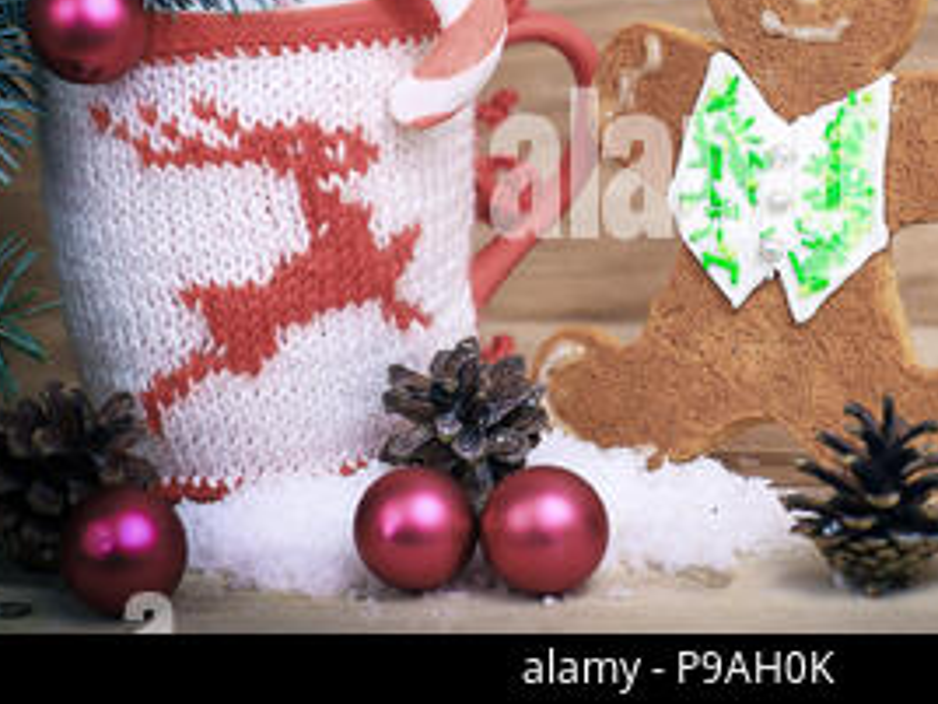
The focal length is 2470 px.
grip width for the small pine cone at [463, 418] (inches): 1.3
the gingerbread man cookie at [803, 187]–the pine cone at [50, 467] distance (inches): 6.4
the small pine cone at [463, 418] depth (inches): 19.7
